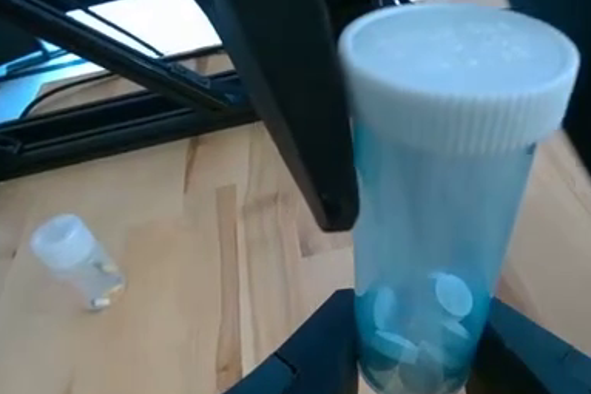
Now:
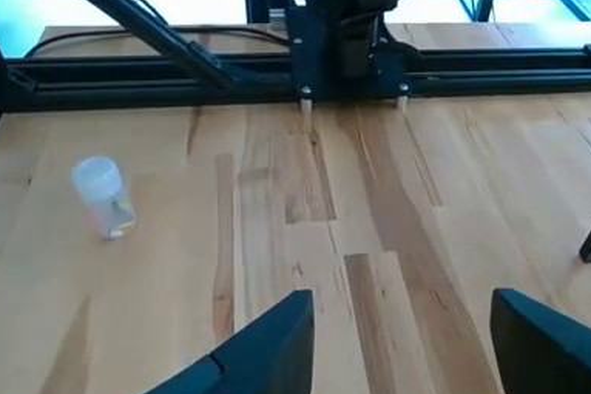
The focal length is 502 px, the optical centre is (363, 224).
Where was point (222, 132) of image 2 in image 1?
[223, 160]
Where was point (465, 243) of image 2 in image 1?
[533, 247]
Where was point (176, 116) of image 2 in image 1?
[172, 152]
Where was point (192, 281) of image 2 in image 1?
[190, 351]
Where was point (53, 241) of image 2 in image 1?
[34, 323]
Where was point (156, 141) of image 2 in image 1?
[150, 184]
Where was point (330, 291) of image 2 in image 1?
hidden
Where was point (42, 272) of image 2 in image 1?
[20, 364]
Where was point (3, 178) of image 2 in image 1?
out of view
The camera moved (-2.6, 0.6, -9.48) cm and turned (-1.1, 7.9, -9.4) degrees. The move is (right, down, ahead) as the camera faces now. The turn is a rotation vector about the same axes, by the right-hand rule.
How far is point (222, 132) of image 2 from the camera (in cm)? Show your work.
Same point in image 1: (223, 160)
Lens distortion: small
Corrected for the turn = (223, 160) rotated by (1.1, -7.9, 9.4) degrees = (159, 118)
Parallax in x = 159 - 222 = -63 px
Pixels from centre = 159 - 363 = -204 px
Depth = (focal length · move right - pixels from centre · move ahead) / parallax = (502 · (-2.6) - (-204) · (-9.48)) / (-63) = (-1305.2 - 1933.92) / (-63) = -3239.12 / (-63) = 51.4 cm
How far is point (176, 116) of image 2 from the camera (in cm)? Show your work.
Same point in image 1: (172, 152)
Lens distortion: small
Corrected for the turn = (172, 152) rotated by (1.1, -7.9, 9.4) degrees = (104, 99)
Parallax in x = 104 - 176 = -72 px
Pixels from centre = 104 - 363 = -259 px
Depth = (focal length · move right - pixels from centre · move ahead) / parallax = (502 · (-2.6) - (-259) · (-9.48)) / (-72) = (-1305.2 - 2455.32) / (-72) = -3760.52 / (-72) = 52.2 cm
